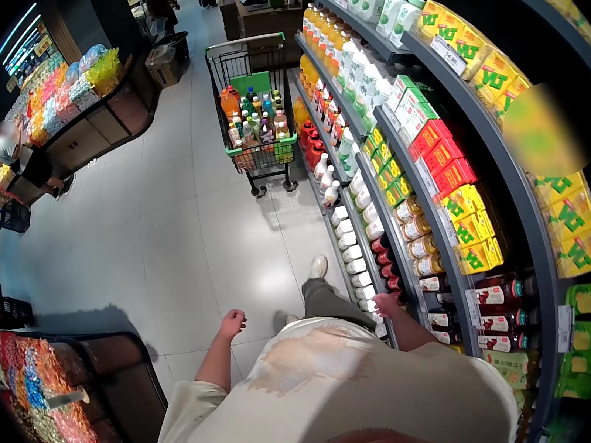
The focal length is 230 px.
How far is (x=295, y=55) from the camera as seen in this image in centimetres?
204.7

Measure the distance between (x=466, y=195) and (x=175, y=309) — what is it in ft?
5.719

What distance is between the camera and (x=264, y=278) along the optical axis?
59.59 inches

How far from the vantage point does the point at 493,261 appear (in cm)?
35.1

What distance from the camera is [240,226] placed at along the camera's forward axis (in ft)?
5.334

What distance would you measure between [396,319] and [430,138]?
0.529 metres

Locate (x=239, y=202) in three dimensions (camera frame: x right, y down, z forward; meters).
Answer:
(-0.433, -0.148, 1.731)

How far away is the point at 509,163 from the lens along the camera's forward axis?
0.240 metres

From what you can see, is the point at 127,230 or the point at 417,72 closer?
the point at 417,72

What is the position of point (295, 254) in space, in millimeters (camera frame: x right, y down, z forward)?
(1, 230, 1557)

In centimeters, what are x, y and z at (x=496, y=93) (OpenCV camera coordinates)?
(34.2, -22.3, 22.4)

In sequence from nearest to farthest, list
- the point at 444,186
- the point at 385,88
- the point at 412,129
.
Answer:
the point at 444,186 → the point at 412,129 → the point at 385,88

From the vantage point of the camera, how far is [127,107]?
1507mm

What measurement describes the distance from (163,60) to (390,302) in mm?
2952

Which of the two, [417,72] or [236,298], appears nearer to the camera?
[417,72]

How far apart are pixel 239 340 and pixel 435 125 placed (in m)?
1.651

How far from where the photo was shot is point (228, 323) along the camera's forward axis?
2.088 feet

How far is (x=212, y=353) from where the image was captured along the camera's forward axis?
499mm

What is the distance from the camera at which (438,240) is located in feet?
1.659

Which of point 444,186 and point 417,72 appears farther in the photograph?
point 417,72

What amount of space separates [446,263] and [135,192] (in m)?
2.230

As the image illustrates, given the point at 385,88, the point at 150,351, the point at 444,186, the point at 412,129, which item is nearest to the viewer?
the point at 444,186

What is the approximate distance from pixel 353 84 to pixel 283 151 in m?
0.523
